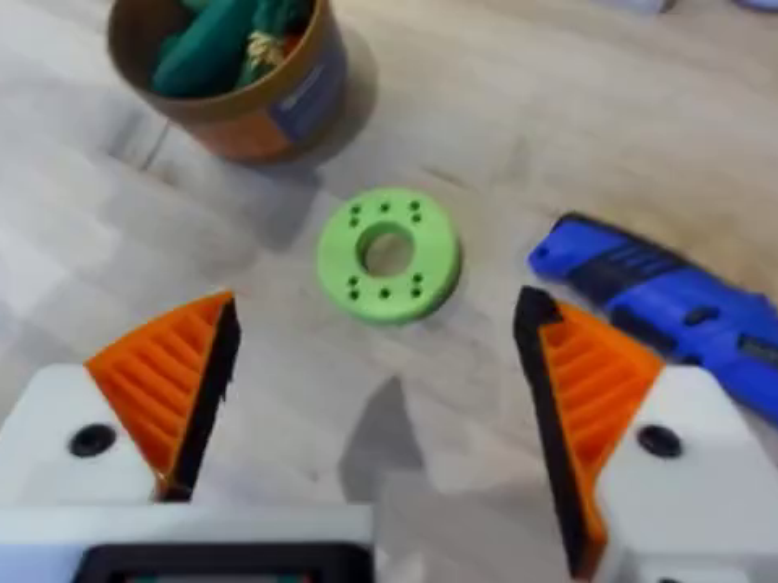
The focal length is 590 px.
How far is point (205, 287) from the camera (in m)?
0.408
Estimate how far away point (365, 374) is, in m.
0.366
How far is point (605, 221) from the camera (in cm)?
35.9
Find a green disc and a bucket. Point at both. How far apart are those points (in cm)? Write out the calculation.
Green disc: at (396, 298), depth ≈ 35.5 cm
Bucket: at (255, 123), depth ≈ 35.4 cm
Gap in the image plane ≈ 13.4 cm
Depth gap = 35.5 − 35.4 = 0.1 cm
Total distance = √(gap in the image plane² + depth gap²) = √(13.4² + 0.1²) = 13.4 cm
